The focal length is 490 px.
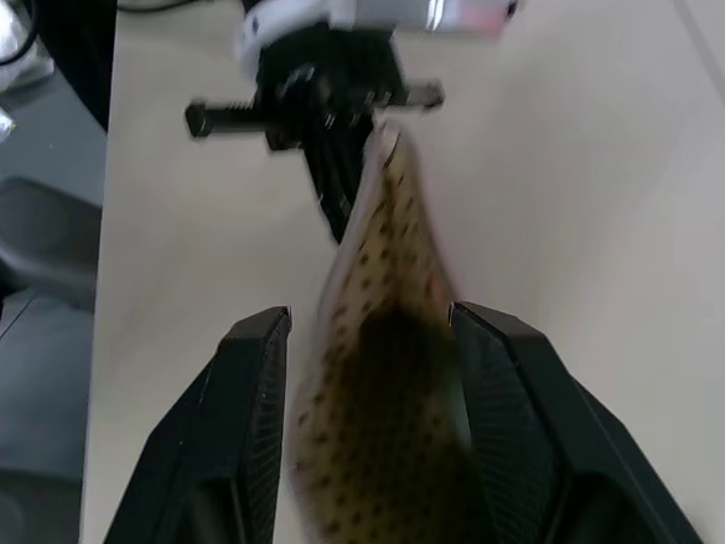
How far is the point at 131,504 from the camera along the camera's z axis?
0.185 feet

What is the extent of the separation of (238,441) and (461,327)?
0.049m

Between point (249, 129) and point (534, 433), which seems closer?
point (534, 433)

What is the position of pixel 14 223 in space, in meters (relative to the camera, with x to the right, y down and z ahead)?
(-0.275, -0.038, 0.376)

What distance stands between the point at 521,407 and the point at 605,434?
0.011 metres

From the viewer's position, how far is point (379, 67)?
7.29 inches

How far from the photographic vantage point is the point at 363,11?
161 millimetres

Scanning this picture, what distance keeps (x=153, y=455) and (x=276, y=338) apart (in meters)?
0.030

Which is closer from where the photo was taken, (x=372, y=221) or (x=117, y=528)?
(x=117, y=528)

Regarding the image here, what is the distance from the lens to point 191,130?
0.582ft

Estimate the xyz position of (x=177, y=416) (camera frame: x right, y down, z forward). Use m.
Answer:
(-0.025, 0.019, 0.064)

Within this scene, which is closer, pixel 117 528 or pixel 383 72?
pixel 117 528

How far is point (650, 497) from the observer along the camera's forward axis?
0.058 metres

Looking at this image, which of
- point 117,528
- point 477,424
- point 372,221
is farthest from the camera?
point 372,221

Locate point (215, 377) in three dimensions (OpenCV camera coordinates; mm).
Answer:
(-21, 15, 69)

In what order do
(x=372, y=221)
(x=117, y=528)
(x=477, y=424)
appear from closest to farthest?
(x=117, y=528) → (x=477, y=424) → (x=372, y=221)

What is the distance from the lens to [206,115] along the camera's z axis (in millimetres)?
174

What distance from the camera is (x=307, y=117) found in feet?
0.609

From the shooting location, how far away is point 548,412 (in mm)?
63

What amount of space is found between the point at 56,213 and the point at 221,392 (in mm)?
421

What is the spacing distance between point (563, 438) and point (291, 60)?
163mm

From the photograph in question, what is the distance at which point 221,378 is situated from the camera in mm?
69

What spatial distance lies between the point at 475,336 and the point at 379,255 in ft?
0.234
